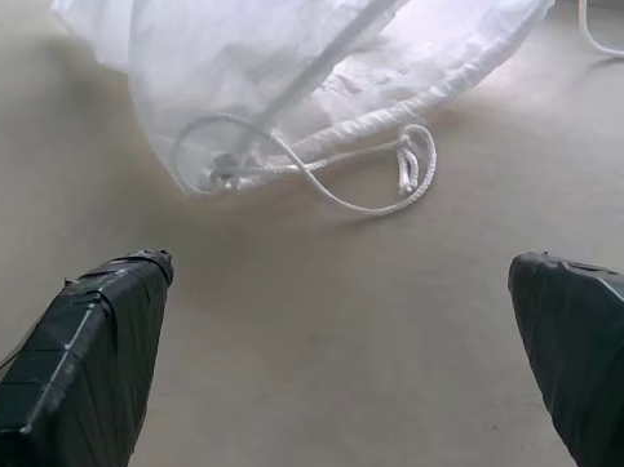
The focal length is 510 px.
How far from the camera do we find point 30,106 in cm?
25.5

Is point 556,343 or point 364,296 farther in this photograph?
point 364,296

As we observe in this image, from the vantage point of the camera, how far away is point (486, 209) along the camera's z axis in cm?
17.0

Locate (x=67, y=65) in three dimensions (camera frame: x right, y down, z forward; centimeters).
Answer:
(-13.8, -9.5, 27.8)

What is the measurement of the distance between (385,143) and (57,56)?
8.29 inches

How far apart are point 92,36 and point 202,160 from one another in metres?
0.125

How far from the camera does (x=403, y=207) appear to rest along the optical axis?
0.573ft

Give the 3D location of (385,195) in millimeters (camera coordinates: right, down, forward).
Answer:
(26, -13, 180)

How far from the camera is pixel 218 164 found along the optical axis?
6.91 inches

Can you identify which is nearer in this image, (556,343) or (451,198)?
(556,343)

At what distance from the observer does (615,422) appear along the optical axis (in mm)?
70

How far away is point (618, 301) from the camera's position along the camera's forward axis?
0.074 metres

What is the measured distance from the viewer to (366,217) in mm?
174

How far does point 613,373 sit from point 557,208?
10.5cm

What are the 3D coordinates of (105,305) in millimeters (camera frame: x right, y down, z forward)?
(-29, 10, 71)

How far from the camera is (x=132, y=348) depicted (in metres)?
0.077

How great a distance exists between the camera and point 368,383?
0.129 m

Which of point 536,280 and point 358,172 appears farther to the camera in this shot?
point 358,172

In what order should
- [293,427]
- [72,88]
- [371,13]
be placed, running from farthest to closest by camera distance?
[72,88]
[371,13]
[293,427]

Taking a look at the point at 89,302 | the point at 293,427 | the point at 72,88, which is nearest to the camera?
the point at 89,302

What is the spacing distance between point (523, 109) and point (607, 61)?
50mm

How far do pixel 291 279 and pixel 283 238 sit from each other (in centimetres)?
1.8

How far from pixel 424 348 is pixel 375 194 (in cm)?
6.5
